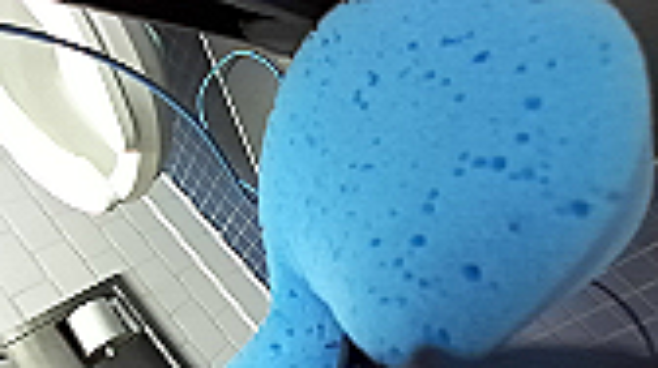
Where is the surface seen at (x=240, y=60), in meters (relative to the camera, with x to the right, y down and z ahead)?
(-0.103, -0.167, 0.449)

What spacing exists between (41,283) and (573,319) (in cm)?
114.7

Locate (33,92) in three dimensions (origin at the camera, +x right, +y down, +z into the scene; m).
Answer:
(-0.494, -0.165, 0.587)

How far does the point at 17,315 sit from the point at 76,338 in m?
0.129

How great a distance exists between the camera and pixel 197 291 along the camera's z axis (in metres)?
0.939

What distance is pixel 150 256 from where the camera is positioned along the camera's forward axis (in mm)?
939

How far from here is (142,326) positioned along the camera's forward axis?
0.824m

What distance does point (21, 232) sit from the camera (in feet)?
2.735

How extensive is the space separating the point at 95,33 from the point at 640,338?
971mm

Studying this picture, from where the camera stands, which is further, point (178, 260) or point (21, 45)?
point (178, 260)

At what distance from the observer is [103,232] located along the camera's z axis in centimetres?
92.1

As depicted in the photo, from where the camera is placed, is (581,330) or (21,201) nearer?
(581,330)

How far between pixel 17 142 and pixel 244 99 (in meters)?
0.458

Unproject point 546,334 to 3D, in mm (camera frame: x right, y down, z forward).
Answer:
(457, 297, 684)

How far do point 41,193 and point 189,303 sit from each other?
49.1 centimetres

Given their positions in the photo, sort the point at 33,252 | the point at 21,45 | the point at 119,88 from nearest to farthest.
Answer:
the point at 119,88
the point at 21,45
the point at 33,252

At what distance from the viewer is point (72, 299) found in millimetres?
808

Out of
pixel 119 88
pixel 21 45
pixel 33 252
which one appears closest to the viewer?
pixel 119 88

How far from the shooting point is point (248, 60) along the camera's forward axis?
444 mm

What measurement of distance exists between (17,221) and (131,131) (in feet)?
2.143

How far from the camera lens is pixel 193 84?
856 mm

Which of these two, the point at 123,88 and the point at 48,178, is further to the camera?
the point at 48,178

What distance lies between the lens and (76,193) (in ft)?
1.905
